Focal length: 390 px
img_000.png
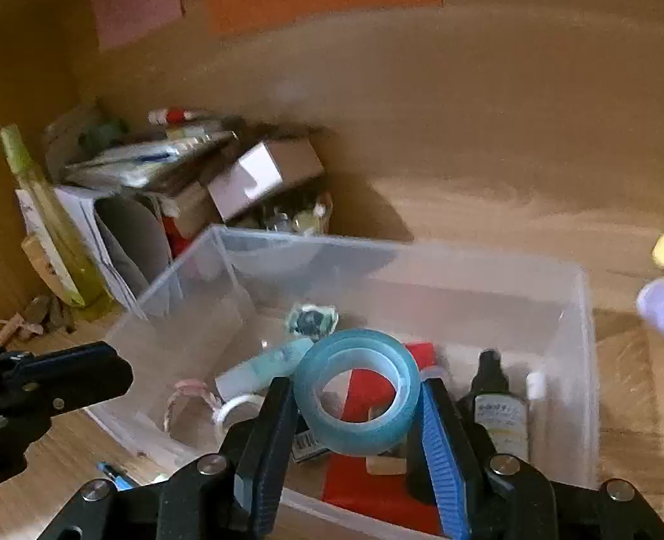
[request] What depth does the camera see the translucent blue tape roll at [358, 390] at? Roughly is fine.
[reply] roughly 23 centimeters
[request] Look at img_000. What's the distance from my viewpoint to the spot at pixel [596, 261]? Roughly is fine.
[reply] roughly 28 centimeters
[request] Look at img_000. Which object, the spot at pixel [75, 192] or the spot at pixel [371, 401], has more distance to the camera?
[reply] the spot at pixel [75, 192]
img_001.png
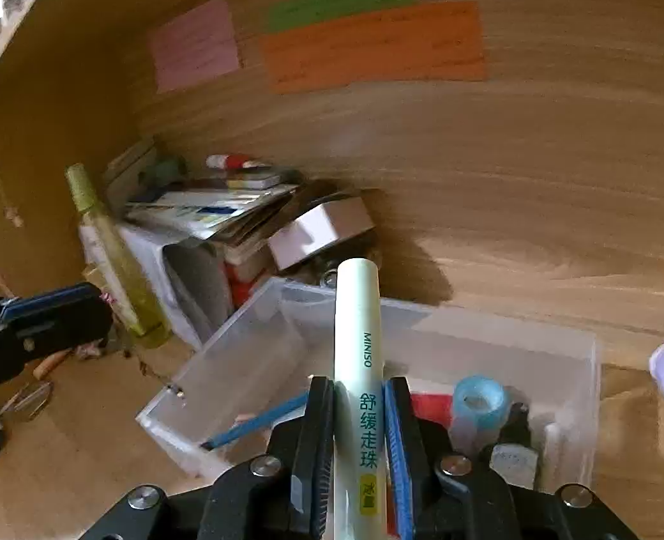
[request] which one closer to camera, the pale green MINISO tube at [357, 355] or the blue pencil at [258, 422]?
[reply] the pale green MINISO tube
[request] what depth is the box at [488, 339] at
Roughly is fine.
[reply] roughly 25 centimeters
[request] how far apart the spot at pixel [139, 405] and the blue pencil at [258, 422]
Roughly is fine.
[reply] roughly 15 centimeters
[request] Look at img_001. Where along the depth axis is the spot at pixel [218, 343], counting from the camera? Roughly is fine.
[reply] roughly 28 centimeters
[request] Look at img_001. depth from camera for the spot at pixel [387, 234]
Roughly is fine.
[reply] roughly 39 centimeters
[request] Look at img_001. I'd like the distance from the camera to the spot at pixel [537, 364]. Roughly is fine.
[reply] roughly 24 centimeters
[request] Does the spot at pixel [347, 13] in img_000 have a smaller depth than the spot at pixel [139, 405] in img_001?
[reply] yes
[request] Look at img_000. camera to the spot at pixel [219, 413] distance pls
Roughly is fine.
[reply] roughly 20 centimeters
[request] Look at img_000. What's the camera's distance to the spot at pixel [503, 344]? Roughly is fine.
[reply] roughly 24 centimeters
